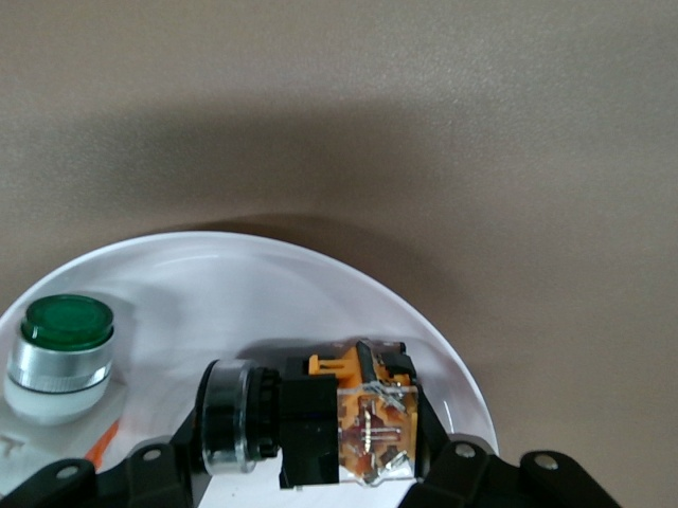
1. The spot at pixel (538, 266) is how far from the camera?
(1) 14.0 cm (2) 22.4 cm (3) 35.6 cm
1
2. the orange switch @ (319, 419) vs the spot at pixel (304, 489), which is further away
(1) the orange switch @ (319, 419) (2) the spot at pixel (304, 489)
2
3. What's the distance from my viewpoint to the spot at pixel (551, 89)?
(1) 34.2 cm (2) 20.6 cm (3) 7.5 cm (4) 12.4 cm
4
4. Report the depth value at the spot at pixel (171, 413).
(1) 9.3 cm (2) 15.7 cm
2
5. How distant is the orange switch @ (319, 419) from the spot at pixel (163, 392)?
(1) 4.1 cm (2) 2.5 cm (3) 7.0 cm
3
6. depth from camera for the spot at pixel (163, 392)
(1) 15.5 cm (2) 27.3 cm (3) 48.1 cm
1
7. how far away is the spot at pixel (332, 80) from the camera in this shot
(1) 103.4 cm (2) 51.2 cm (3) 12.5 cm (4) 25.3 cm
3
